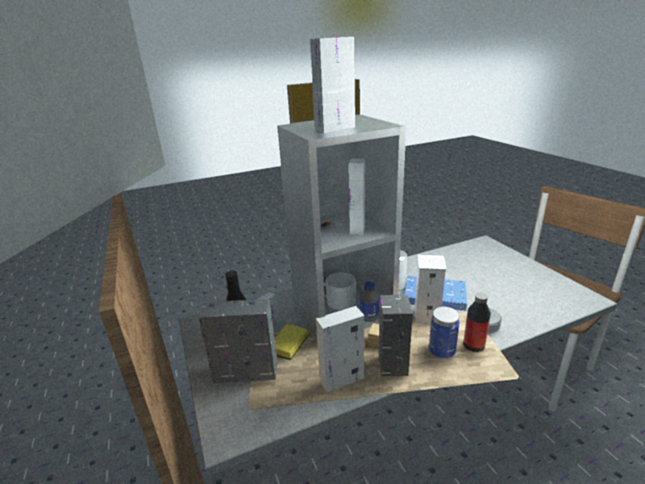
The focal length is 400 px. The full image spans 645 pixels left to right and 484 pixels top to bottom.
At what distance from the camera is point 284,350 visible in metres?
1.039

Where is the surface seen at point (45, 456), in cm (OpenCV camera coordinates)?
(-116.9, 90.7, 169.1)

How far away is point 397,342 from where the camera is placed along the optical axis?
0.930m

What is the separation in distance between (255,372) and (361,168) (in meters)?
0.553

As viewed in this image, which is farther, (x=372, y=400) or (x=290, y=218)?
(x=290, y=218)

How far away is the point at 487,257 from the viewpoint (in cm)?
147.3

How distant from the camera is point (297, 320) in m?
1.193

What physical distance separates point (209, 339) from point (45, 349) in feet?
6.437

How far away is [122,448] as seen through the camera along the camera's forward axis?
1.712m

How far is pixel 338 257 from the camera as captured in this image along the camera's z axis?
1.238 m

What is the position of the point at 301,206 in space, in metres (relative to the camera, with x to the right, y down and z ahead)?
(-0.049, -0.084, 0.960)

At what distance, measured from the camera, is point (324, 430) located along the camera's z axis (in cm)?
174.3

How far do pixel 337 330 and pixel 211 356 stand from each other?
0.312 metres

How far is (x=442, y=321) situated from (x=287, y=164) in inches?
21.26

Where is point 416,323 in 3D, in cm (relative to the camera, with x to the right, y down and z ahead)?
(27.1, 23.4, 115.5)

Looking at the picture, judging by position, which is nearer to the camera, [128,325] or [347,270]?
[128,325]

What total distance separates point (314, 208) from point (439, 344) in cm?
46.6

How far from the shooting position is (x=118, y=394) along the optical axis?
6.490ft

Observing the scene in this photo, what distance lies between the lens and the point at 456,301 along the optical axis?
119.8 cm

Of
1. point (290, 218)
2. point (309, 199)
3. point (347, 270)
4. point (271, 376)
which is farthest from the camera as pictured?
point (347, 270)

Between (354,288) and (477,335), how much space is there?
36.1cm

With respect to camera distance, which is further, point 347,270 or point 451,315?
point 347,270

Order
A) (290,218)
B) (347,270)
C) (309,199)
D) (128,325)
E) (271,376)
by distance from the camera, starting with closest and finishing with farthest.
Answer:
(128,325)
(309,199)
(271,376)
(290,218)
(347,270)
